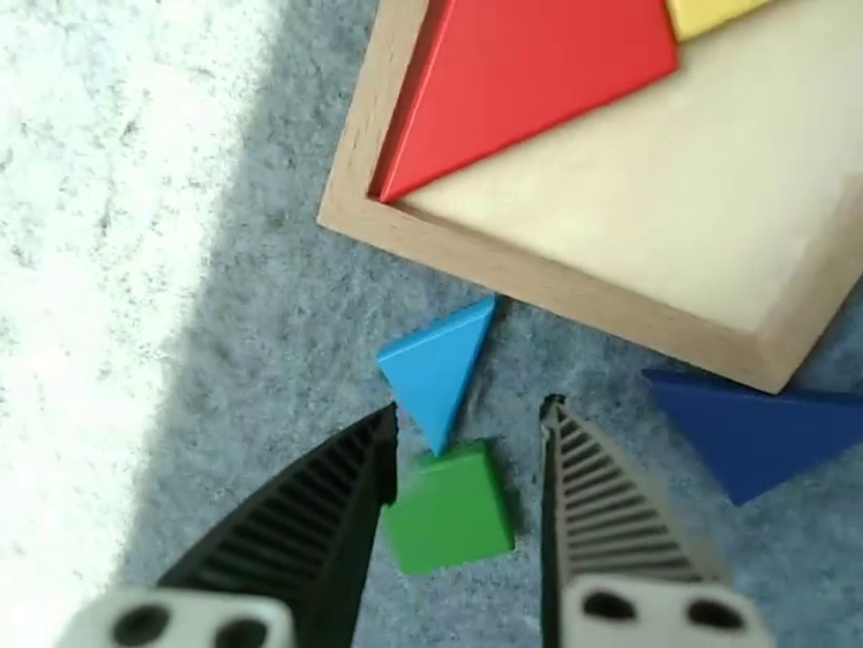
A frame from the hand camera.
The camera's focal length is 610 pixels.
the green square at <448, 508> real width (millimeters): 35
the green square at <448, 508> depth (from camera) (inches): 7
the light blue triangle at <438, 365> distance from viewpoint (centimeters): 16
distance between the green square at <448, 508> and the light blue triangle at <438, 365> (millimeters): 43
